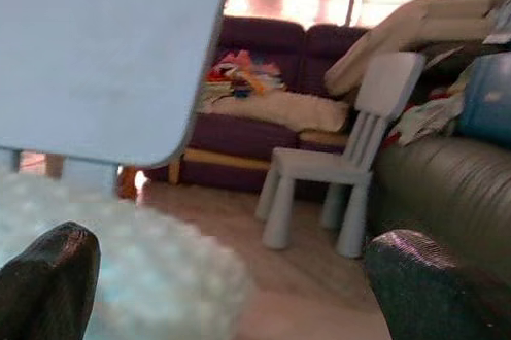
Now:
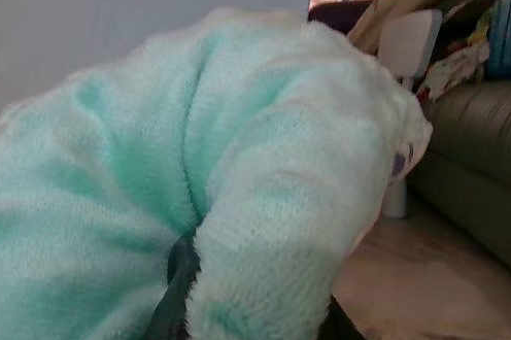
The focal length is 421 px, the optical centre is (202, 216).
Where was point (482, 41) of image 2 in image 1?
[459, 95]
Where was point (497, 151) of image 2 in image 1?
[449, 213]
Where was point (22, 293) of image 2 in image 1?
out of view
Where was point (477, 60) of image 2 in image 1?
[450, 113]
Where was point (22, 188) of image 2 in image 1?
out of view
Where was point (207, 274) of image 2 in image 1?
out of view
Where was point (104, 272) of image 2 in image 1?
out of view
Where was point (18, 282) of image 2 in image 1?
out of view
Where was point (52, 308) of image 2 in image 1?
out of view
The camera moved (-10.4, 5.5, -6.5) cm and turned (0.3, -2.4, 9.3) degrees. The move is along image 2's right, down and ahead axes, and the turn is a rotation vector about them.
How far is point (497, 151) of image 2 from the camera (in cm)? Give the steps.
Same point in image 1: (449, 213)
Lens distortion: small
Corrected for the turn = (449, 213) rotated by (-0.3, 2.4, -9.3) degrees = (469, 173)
Parallax in x = 469 − 497 = -28 px
Pixels from centre = 469 − 202 = 267 px
Depth = (focal length × move right − pixels from centre × move ahead) ÷ parallax = (421 × (-10.4) − 267 × (-6.5)) ÷ (-28) = (-4378.4 − (-1735.5)) ÷ (-28) = -2642.9 ÷ (-28) = 94.4 cm
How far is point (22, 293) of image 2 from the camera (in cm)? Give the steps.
Same point in image 1: out of view, so can't triangulate
Depth ≈ 7.3 cm
